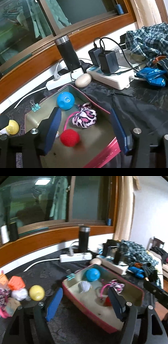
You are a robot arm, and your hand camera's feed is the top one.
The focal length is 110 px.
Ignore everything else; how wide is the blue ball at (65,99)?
From the image, the width of the blue ball at (65,99) is estimated at 52 mm.
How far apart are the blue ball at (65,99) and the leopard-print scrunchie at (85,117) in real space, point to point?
A straight line from the blue ball at (65,99) to the leopard-print scrunchie at (85,117) would be 98 mm long.
